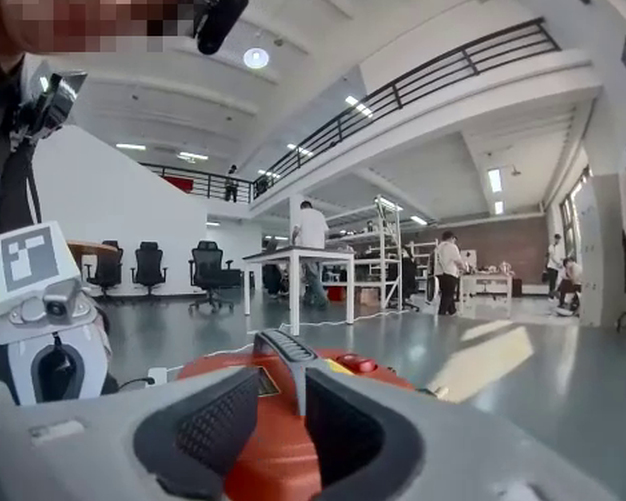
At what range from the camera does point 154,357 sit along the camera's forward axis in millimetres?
897

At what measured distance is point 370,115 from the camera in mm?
3237

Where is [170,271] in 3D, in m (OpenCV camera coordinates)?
(-2.796, 0.390, 3.348)

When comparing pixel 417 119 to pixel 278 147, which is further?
pixel 278 147

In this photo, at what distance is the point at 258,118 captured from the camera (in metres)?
5.928

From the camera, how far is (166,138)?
5.867m

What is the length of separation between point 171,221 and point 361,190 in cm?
430.2

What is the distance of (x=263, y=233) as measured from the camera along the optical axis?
282.10 inches

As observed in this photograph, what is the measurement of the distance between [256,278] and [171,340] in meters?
6.006

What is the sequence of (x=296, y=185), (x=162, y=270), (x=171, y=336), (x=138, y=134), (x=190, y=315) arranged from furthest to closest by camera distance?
1. (x=138, y=134)
2. (x=296, y=185)
3. (x=162, y=270)
4. (x=190, y=315)
5. (x=171, y=336)

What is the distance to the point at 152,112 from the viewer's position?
4647mm

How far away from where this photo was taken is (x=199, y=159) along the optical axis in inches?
280.07

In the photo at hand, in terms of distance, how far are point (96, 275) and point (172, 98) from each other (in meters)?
5.564

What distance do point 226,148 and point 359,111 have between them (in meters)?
6.146

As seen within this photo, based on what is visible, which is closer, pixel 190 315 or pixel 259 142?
pixel 190 315

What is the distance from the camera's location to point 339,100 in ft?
16.982

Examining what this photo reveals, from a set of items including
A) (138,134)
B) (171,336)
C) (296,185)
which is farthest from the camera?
(138,134)

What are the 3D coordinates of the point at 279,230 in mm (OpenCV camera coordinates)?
(-1206, -741, 7288)

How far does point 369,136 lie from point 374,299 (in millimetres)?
2546

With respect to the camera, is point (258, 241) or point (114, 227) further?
point (258, 241)

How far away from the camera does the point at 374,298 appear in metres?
3.205

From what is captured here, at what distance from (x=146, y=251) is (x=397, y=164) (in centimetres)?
502.0

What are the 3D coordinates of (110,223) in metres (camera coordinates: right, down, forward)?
(-3.668, -0.581, 2.601)
